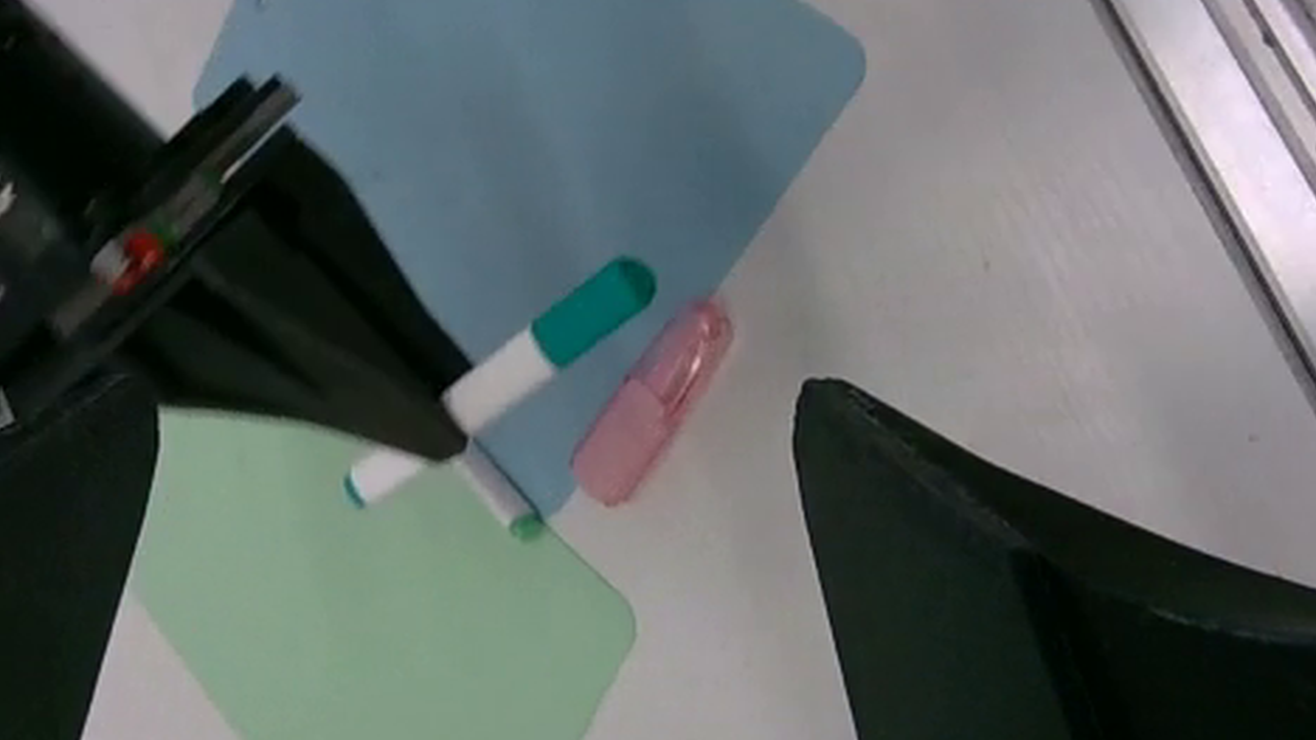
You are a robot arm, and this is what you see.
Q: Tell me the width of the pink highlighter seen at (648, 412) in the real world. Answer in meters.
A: 0.025 m
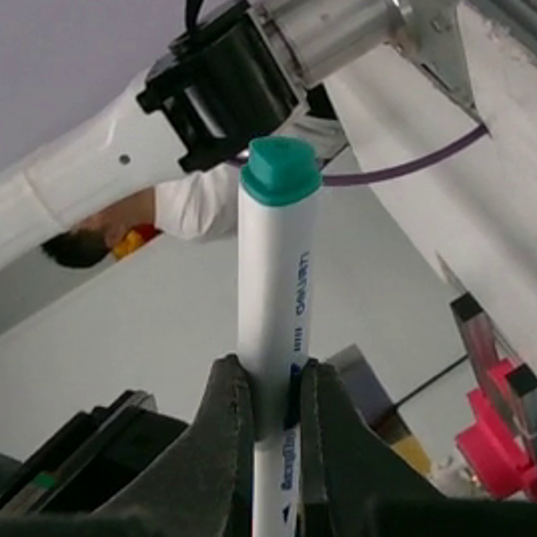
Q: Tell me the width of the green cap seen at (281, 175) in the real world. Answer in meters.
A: 0.011 m
